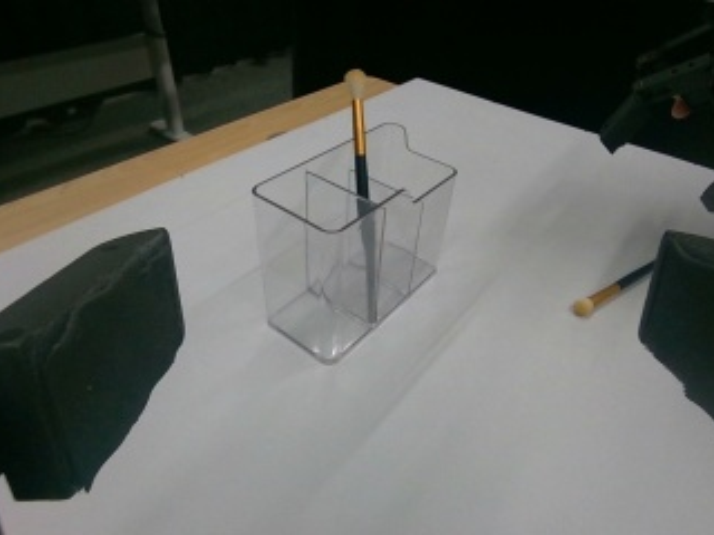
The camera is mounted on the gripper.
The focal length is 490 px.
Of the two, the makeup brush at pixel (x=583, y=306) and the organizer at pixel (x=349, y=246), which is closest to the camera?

The nearer one is the organizer.

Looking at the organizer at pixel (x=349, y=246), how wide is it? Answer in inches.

About 5.8 inches.

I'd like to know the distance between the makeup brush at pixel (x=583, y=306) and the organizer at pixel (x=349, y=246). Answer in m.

The distance is about 0.194 metres.

